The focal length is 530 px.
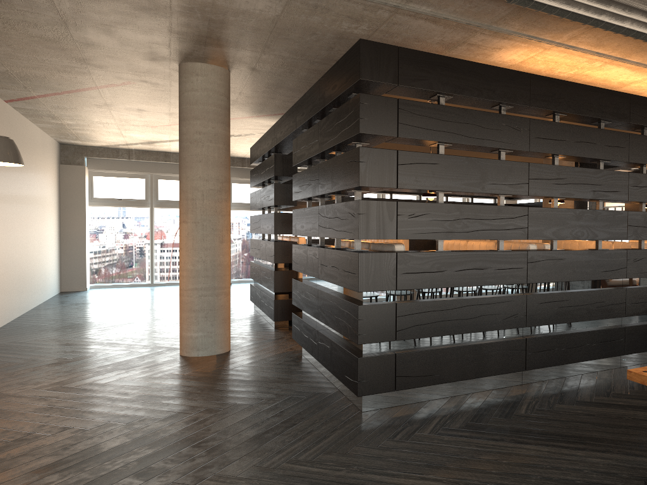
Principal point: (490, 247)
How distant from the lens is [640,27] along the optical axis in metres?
3.48

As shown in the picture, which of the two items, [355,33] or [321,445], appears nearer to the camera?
[321,445]

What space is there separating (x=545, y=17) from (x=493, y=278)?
2.17 m

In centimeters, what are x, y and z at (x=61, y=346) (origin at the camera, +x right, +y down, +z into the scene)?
(-489, 113, 600)

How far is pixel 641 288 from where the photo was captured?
5370 mm

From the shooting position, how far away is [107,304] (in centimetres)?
928

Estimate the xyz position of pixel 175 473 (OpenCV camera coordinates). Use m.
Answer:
(-1.74, 1.26, 2.92)

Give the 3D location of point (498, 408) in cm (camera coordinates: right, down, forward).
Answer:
(7, 124, 404)

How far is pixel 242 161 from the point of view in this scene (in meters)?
12.9

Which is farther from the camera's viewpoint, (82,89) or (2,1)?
(82,89)

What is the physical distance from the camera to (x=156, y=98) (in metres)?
7.03

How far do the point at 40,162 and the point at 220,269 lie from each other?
644 cm

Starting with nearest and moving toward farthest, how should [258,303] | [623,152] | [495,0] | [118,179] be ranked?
[495,0] → [623,152] → [258,303] → [118,179]

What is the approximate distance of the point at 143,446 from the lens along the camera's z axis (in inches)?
129

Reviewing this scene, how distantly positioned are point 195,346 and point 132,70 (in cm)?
312

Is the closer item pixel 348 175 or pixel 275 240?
pixel 348 175

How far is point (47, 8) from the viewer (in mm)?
4179

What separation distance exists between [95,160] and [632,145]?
11980 mm

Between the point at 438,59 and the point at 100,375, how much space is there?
13.8 feet

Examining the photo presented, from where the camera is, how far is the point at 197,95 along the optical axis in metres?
5.51

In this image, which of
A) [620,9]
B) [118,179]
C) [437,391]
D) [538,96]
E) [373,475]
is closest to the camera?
[373,475]

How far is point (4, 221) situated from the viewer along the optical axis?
7.29 meters

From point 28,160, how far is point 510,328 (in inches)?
351
